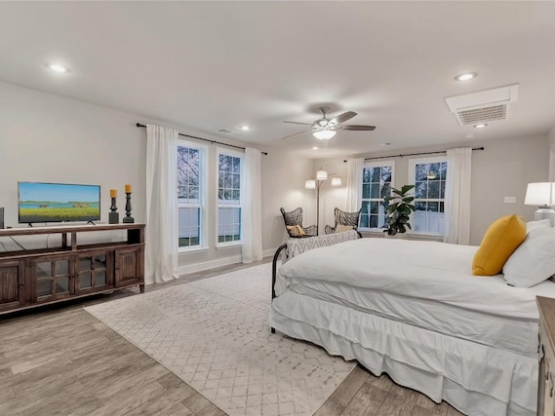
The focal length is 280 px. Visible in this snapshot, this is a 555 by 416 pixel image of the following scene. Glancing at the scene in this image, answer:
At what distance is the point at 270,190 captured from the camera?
657 centimetres

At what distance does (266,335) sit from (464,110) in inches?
142

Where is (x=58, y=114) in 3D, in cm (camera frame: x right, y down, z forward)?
(-269, -115, 346)

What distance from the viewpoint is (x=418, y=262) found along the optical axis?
2.36 meters

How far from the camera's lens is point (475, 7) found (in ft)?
5.92

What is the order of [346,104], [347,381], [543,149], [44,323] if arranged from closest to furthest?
1. [347,381]
2. [44,323]
3. [346,104]
4. [543,149]

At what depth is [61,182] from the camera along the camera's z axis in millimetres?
3513

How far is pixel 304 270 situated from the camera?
2.44 metres

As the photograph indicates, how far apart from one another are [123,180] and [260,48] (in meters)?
2.89

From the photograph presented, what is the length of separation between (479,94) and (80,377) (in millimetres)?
4549

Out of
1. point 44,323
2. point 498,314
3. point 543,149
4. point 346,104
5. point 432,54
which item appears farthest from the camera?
point 543,149

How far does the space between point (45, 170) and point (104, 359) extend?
2456 mm

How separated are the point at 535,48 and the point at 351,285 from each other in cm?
237

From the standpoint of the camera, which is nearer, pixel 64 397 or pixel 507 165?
pixel 64 397

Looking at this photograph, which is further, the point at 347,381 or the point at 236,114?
the point at 236,114

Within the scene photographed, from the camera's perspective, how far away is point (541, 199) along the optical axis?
330 cm

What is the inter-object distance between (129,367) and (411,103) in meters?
4.00

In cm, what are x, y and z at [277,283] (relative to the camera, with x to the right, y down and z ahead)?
(0, 71, 266)

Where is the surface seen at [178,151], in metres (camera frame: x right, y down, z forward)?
(-1.73, -0.99, 4.97)

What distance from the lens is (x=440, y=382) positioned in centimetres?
179

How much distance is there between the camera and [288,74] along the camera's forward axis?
2.78 meters

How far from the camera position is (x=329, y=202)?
7.74 metres

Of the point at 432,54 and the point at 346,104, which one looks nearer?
the point at 432,54
